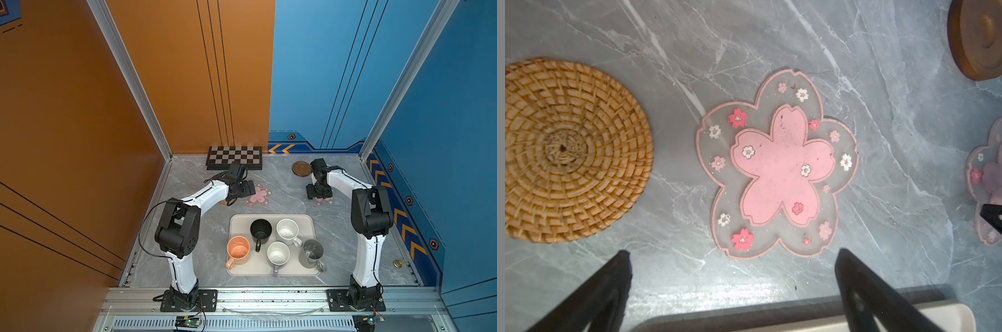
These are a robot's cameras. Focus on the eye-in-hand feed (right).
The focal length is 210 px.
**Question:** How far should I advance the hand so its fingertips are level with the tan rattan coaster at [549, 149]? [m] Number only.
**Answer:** 0.057

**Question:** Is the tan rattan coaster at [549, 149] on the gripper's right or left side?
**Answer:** left

